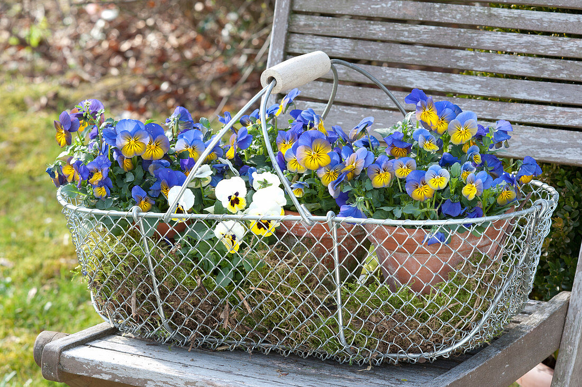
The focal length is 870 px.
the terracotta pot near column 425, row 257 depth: 78.7 centimeters.
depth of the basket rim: 74.9 centimeters.
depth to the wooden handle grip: 80.7 centimeters.
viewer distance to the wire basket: 80.5 centimeters.
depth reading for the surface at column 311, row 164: 78.7 centimeters.
